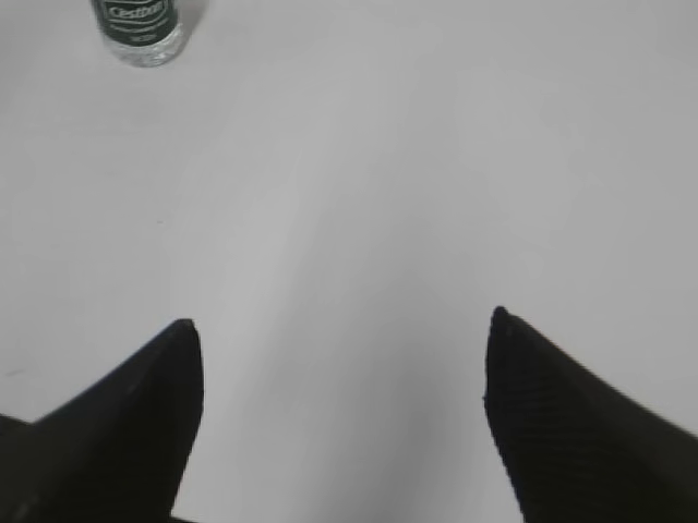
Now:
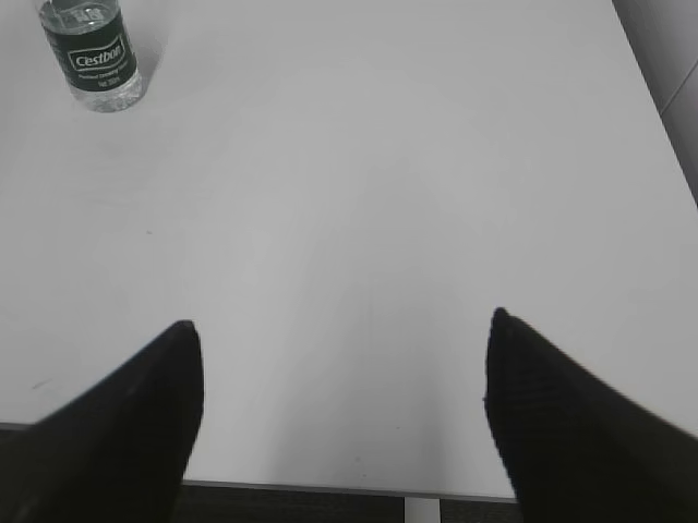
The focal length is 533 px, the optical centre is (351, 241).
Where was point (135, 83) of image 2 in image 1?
[173, 40]
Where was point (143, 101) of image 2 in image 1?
[179, 60]
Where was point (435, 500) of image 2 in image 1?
out of view
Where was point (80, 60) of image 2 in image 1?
[114, 10]
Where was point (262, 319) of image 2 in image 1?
[257, 345]
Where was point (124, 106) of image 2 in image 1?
[157, 62]
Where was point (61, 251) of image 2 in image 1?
[61, 222]
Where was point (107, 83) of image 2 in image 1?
[141, 38]
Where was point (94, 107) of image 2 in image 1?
[124, 59]
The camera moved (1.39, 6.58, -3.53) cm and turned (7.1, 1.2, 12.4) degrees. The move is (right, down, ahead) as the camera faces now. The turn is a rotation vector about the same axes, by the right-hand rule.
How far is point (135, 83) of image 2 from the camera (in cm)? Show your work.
Same point in image 1: (173, 40)
Lens distortion: small
Without the rotation = (173, 40) rotated by (-7.1, -1.2, -12.4) degrees = (136, 153)
Shift in y = 153 - 83 = 70 px
Pixels from centre = 153 - 241 = -88 px
Depth = (focal length · move down - pixels from centre · move ahead) / shift = (533 · 6.58 - (-88) · (-3.53)) / 70 = (3507.14 - 310.64) / 70 = 3196.5 / 70 = 45.7 cm
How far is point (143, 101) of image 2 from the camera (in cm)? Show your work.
Same point in image 1: (179, 60)
Lens distortion: small
Without the rotation = (179, 60) rotated by (-7.1, -1.2, -12.4) degrees = (145, 170)
Shift in y = 170 - 101 = 69 px
Pixels from centre = 170 - 241 = -71 px
Depth = (focal length · move down - pixels from centre · move ahead) / shift = (533 · 6.58 - (-71) · (-3.53)) / 69 = (3507.14 - 250.63) / 69 = 3256.51 / 69 = 47.2 cm
